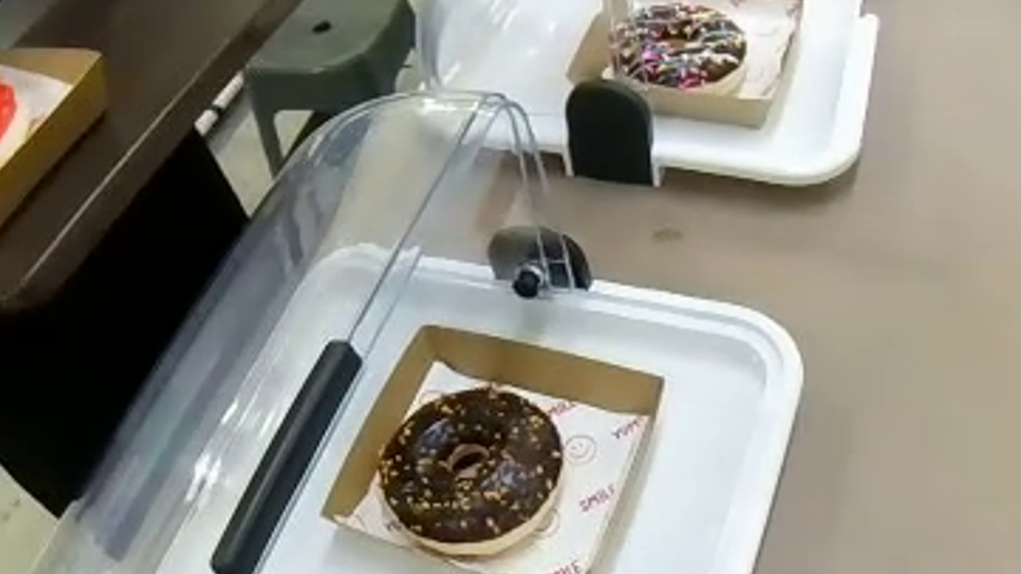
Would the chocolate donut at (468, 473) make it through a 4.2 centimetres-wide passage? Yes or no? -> No.
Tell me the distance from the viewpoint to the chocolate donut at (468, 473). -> 50.7 centimetres.
